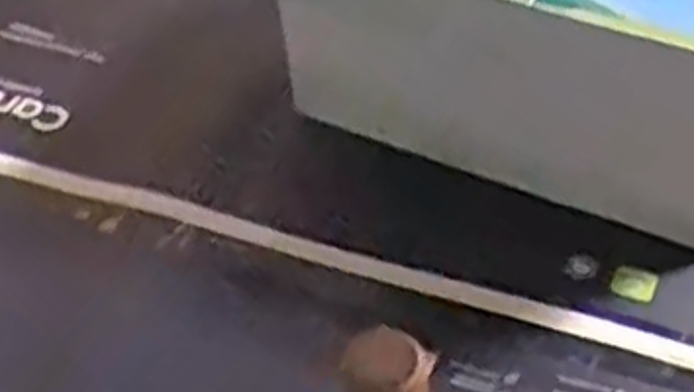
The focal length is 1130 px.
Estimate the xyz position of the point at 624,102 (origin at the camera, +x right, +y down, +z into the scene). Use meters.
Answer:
(0.164, -0.055, 0.653)

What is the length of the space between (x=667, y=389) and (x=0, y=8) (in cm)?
65.1

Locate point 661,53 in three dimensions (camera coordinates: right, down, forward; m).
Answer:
(0.176, -0.080, 0.616)

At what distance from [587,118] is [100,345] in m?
0.309

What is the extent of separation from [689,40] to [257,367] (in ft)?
0.979

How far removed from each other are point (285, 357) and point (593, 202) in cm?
22.2

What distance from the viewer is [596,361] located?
631 millimetres

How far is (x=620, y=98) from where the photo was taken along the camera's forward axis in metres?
0.652

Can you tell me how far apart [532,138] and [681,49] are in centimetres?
12.7

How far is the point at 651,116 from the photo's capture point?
651mm

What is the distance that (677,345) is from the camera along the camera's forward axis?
630 mm

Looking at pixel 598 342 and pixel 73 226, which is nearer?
pixel 598 342

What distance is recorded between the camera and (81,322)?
671mm

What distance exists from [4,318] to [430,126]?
280mm

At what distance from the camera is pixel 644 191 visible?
0.687 meters

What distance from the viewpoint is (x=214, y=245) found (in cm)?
71.0

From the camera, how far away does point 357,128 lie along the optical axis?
0.777 m

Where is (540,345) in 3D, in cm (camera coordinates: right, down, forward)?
(11.1, 8.6, 64.5)

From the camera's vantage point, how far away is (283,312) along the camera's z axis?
2.172 ft
